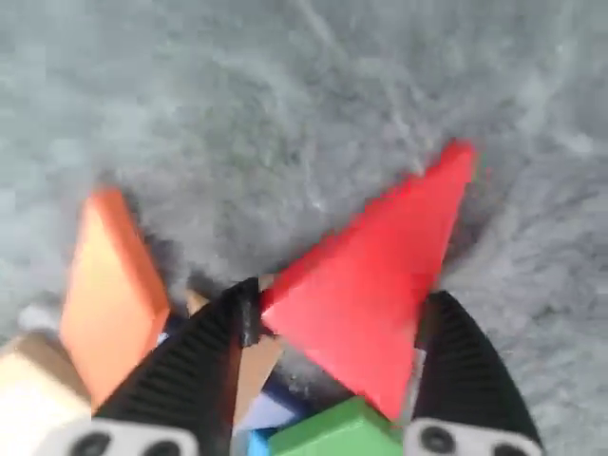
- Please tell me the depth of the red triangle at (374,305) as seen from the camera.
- 4.5 inches
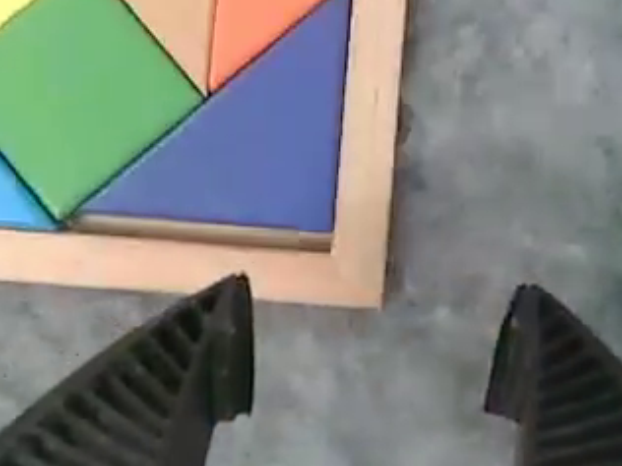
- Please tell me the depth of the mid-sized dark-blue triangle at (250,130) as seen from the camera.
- 6.6 inches
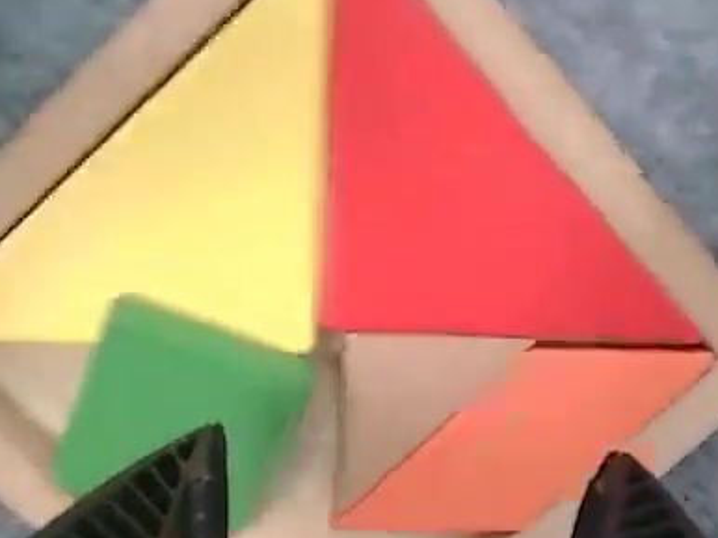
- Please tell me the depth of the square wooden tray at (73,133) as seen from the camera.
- 5.4 inches
